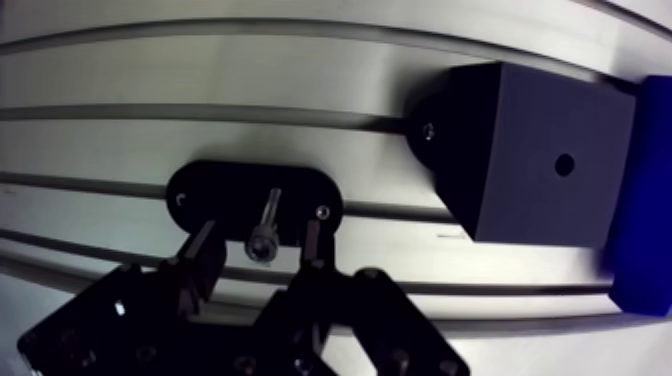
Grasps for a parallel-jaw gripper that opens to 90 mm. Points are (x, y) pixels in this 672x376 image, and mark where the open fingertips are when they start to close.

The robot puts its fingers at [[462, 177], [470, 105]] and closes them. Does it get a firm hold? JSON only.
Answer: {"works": false, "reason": "too_narrow"}

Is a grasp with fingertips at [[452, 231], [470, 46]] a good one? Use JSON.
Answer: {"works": true}

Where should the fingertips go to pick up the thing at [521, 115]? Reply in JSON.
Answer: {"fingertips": [[455, 231], [473, 47]]}

